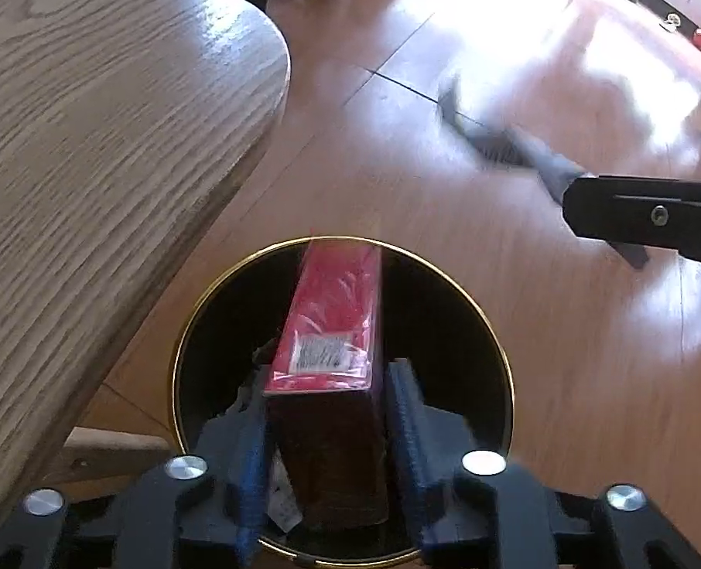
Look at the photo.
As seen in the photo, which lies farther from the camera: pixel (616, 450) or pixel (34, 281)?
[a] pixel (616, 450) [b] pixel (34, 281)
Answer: [a] pixel (616, 450)
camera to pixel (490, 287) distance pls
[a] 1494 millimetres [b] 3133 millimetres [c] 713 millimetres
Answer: [c] 713 millimetres
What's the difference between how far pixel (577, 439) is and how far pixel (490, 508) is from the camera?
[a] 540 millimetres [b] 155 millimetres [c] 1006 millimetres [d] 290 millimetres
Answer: [a] 540 millimetres
